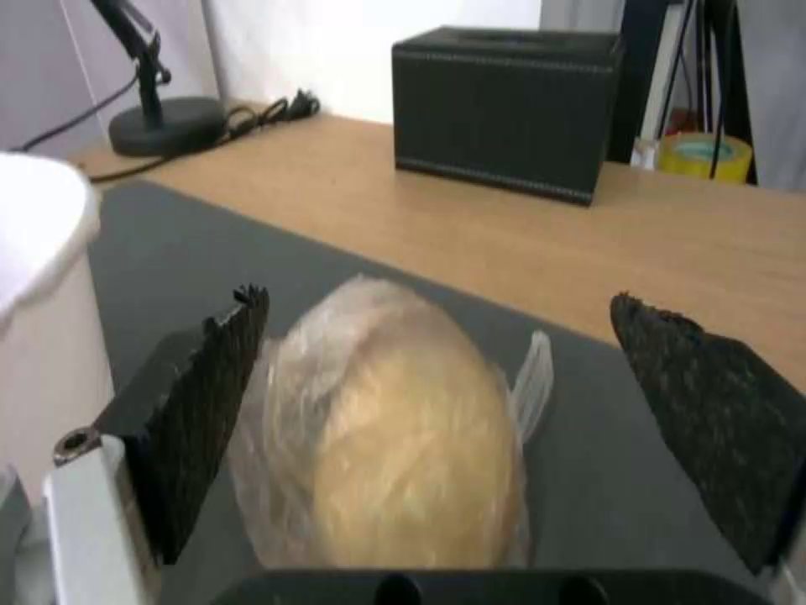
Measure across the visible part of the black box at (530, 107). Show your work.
True size ≈ 19.6 cm
Edges: (394, 86), (610, 120)
Size in pixels = sqrt((610 - 394)^2 + (120 - 86)^2) = 219 px
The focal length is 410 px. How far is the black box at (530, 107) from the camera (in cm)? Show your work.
Distance from the camera = focal length * true size / size in pixels = 410 * 19.6 / 219 = 36.7 cm
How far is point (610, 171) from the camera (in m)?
0.408
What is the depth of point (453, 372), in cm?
12.9
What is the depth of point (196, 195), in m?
0.413
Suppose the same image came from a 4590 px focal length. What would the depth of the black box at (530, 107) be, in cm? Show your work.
Distance from the camera = focal length * true size / size in pixels = 4590 * 19.6 / 219 = 410.8 cm
